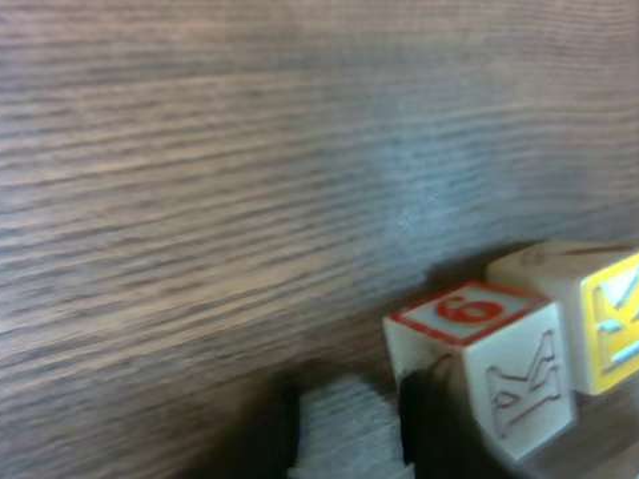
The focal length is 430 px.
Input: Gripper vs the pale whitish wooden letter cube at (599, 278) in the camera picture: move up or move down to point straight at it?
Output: Up.
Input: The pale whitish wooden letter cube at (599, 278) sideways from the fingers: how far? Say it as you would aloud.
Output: Six centimetres right.
